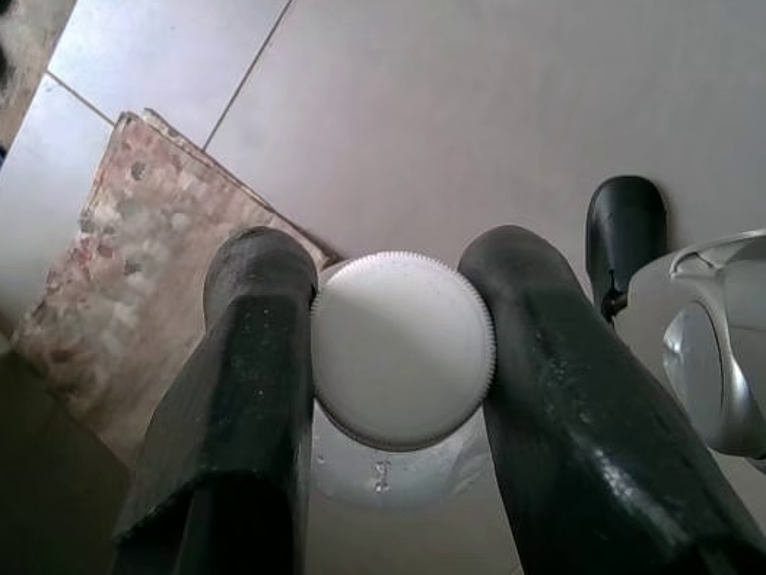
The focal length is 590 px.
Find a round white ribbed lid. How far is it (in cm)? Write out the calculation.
Pixel: (401, 334)
Edges: (402, 253), (402, 450)
Size in pixels = 450 - 253 = 197 px
Physical size ≈ 2.7 cm
Distance from the camera = focal length × physical size / size in pixels = 590 × 2.7 / 197 = 8.1 cm
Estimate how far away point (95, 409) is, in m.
0.81
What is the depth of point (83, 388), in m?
0.81
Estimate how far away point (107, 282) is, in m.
0.77
